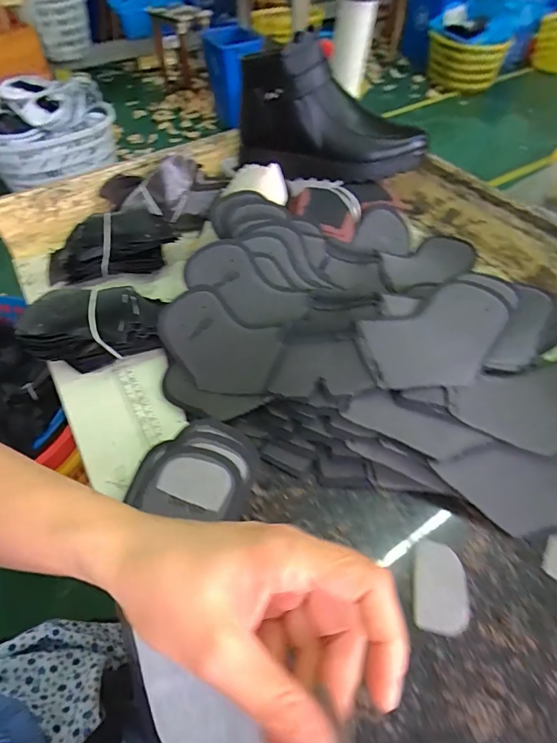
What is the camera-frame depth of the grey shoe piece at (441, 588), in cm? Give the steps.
Opposite edges: (440, 543), (440, 635)
Physical span parallel to the image plane ≈ 6.5 cm
Span in pixels = 635 - 543 = 92 px
Focal length ≈ 420 px
Distance from the camera = focal length · physical span / span in pixels = 420 · 6.5 / 92 = 29.7 cm
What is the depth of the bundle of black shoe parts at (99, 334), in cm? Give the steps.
Opposite edges: (16, 332), (157, 329)
Physical span parallel to the image plane ≈ 15.7 cm
Span in pixels = √((157 - 16)² + (332 - 329)²) = 141 px
Distance from the camera = focal length · physical span / span in pixels = 420 · 15.7 / 141 = 46.8 cm
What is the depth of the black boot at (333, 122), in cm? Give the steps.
Opposite edges: (240, 136), (426, 136)
Physical span parallel to the image plane ≈ 23.9 cm
Span in pixels = 426 - 240 = 186 px
Distance from the camera = focal length · physical span / span in pixels = 420 · 23.9 / 186 = 54.0 cm
